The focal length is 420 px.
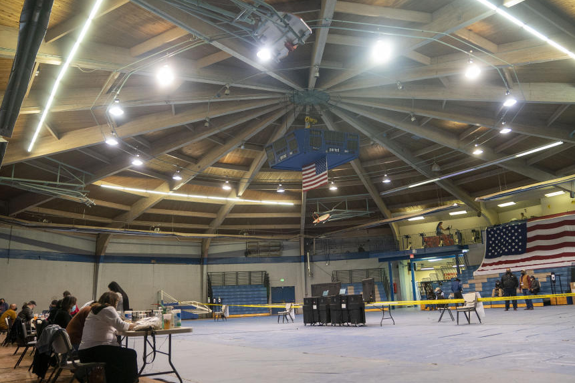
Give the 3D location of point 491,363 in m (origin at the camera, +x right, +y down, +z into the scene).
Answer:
(2.99, 2.51, 6.09)

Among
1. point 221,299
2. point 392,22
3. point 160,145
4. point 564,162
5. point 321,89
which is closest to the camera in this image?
point 392,22

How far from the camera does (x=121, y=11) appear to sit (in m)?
9.76

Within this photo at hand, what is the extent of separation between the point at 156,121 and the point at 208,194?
11.7 meters

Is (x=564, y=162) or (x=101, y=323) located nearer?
(x=101, y=323)

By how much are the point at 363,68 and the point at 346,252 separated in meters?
23.2

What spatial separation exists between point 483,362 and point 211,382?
3.99 meters

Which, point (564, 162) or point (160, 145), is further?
point (564, 162)

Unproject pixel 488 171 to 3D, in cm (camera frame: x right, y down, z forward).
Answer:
(1171, -117, 2414)

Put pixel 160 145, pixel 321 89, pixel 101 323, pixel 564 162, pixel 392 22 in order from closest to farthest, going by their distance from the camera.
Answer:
pixel 101 323 → pixel 392 22 → pixel 321 89 → pixel 160 145 → pixel 564 162

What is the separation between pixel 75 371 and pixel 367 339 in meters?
7.27

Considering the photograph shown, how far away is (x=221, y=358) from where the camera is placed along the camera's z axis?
8.71 m

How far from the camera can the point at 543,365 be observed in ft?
18.6

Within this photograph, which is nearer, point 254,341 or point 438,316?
point 254,341

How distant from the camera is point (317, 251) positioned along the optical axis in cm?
3423

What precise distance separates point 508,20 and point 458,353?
8.21 m

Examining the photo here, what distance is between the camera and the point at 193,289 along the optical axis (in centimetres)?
3288

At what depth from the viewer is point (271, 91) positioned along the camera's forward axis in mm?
14428

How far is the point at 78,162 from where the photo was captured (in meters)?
18.6

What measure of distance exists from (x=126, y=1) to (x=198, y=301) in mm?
27079

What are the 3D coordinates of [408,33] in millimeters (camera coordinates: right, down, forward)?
(3194, -4191, 10970)

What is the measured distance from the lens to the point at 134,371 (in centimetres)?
567

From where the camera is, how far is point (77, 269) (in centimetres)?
2817
